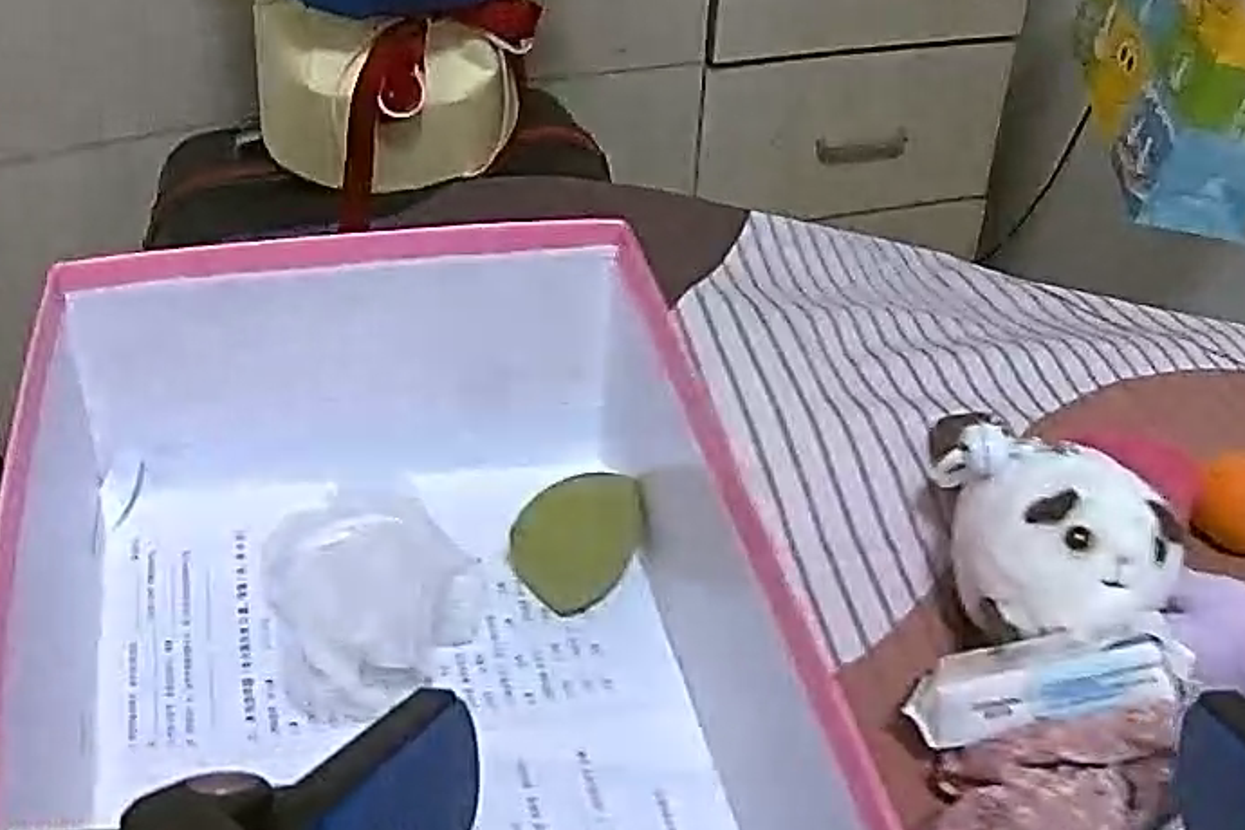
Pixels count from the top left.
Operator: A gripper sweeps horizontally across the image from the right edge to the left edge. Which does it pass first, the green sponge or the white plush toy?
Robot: the white plush toy
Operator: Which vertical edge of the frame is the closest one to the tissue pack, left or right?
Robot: right
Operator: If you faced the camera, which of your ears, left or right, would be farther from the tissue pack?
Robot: right
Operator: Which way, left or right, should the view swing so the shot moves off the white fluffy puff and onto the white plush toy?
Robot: right
